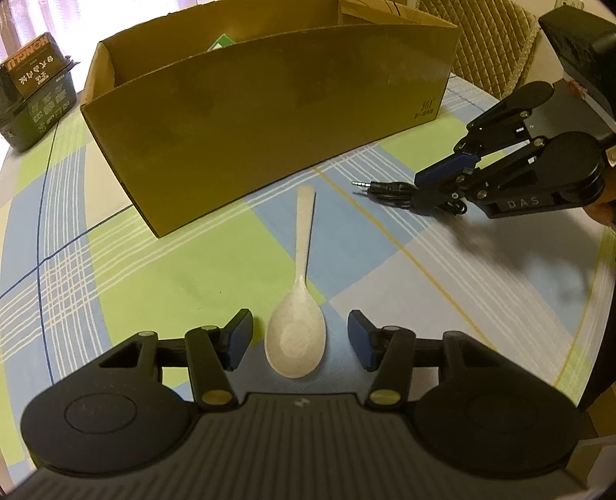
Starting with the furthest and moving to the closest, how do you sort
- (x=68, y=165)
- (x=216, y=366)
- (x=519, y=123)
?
1. (x=68, y=165)
2. (x=519, y=123)
3. (x=216, y=366)

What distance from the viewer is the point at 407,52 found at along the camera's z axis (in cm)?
19.1

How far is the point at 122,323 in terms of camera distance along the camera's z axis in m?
0.169

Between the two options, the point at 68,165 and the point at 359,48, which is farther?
the point at 68,165

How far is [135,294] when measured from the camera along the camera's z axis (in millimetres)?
181

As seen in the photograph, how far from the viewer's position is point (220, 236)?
0.686 ft

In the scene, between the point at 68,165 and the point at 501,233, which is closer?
the point at 501,233

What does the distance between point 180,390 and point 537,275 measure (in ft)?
0.933

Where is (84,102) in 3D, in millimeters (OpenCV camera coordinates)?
(-116, -76, 103)

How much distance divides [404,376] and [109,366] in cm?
8.8

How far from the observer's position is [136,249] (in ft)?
0.665

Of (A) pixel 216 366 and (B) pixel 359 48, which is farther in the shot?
(B) pixel 359 48

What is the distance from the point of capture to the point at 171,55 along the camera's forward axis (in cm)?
26.0

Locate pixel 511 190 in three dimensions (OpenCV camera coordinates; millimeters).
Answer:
(113, -31, 124)

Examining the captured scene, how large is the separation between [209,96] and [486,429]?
0.613 ft

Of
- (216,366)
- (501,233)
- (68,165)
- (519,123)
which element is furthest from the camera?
(68,165)

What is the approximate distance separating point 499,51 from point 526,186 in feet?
2.627

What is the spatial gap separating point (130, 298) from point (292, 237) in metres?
0.129

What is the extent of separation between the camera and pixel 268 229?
0.700ft

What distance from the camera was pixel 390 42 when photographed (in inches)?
6.88

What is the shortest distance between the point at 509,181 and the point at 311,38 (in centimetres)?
14.5

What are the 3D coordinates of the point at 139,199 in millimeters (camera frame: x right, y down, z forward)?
(-112, -33, 171)

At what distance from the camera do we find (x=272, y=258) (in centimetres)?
19.9
